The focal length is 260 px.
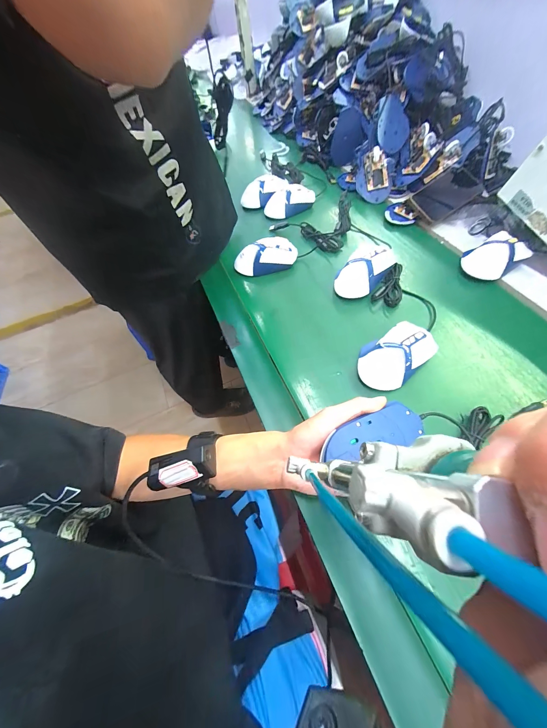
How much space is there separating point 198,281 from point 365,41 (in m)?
0.865

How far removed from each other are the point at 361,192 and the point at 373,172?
0.044 metres

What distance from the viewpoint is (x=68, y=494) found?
23.7cm

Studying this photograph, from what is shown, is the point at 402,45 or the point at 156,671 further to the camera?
the point at 402,45

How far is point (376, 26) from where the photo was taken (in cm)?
71.6

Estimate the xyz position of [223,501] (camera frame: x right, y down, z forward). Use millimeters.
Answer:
(-87, 241, 453)

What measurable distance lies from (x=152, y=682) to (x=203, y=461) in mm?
234

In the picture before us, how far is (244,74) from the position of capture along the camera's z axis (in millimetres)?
1276

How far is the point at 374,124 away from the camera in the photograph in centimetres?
63.3

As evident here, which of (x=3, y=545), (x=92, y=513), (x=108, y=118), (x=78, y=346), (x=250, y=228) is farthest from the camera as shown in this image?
(x=78, y=346)

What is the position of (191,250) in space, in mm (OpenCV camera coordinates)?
(-154, -213, 485)

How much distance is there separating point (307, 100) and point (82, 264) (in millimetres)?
889

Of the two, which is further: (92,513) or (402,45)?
(402,45)

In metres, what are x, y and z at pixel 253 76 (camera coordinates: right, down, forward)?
(-0.090, -1.307, 1.174)

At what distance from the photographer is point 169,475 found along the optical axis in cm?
25.6

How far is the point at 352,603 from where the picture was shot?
25.1cm

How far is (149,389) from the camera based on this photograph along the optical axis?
1.384 meters

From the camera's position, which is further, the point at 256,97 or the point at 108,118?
the point at 256,97

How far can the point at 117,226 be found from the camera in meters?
0.417

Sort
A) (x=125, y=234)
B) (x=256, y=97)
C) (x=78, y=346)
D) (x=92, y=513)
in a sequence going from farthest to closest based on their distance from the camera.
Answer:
(x=78, y=346) → (x=256, y=97) → (x=125, y=234) → (x=92, y=513)

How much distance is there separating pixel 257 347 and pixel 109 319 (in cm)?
160.9

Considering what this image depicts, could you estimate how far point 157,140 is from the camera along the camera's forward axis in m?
0.357

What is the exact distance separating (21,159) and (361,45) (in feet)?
3.130
